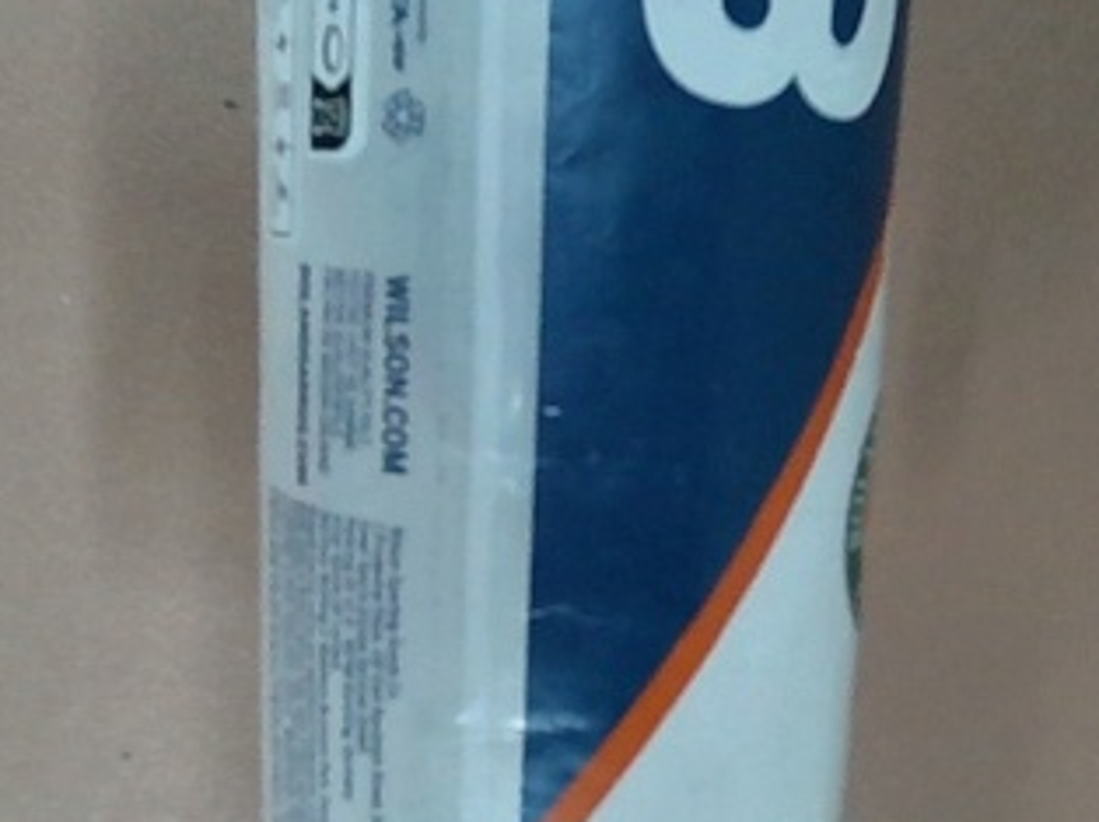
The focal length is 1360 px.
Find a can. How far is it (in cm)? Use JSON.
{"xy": [593, 334], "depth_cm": 12.8}
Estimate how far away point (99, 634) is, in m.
0.206
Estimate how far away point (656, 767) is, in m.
0.139
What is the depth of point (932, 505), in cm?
21.1
